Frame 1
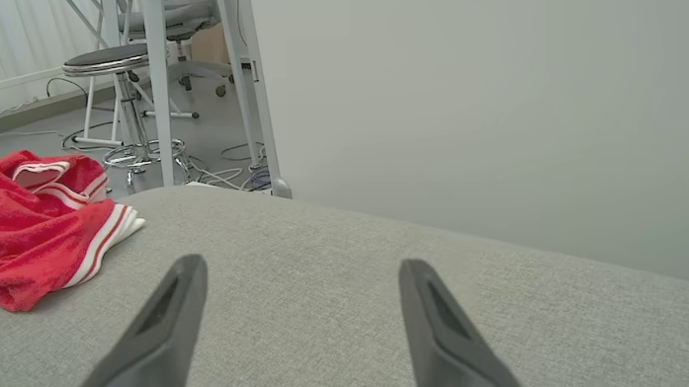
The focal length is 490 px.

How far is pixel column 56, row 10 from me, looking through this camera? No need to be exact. 114 inches or so.
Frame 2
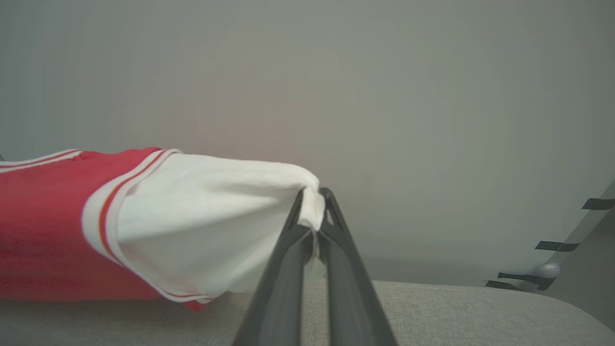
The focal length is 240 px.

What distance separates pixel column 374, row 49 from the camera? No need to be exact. About 10 inches from the camera.
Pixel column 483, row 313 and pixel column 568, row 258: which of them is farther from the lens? Pixel column 568, row 258 is the farther one.
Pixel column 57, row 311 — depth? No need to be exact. I'd estimate 9 inches.
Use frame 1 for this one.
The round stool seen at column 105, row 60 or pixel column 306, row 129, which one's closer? pixel column 306, row 129
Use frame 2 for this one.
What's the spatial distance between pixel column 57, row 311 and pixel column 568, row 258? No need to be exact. About 29 inches, straight-line.
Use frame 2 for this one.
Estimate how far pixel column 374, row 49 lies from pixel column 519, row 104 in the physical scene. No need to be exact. Around 7 inches.
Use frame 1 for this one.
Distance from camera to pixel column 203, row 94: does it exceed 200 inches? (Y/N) N
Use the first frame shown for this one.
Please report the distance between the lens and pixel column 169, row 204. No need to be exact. 21 inches, roughly.
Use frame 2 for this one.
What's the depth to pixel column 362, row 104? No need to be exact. It's roughly 12 inches from the lens.
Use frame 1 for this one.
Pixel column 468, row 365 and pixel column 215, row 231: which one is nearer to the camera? Going with pixel column 468, row 365.
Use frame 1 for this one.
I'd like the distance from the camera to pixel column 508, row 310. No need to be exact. Roughly 12 inches.
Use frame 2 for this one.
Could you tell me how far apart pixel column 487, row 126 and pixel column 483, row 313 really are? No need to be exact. It's about 8 inches.
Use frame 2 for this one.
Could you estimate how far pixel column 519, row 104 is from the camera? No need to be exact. About 11 inches.
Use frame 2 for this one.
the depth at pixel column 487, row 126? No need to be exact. I'd estimate 11 inches.
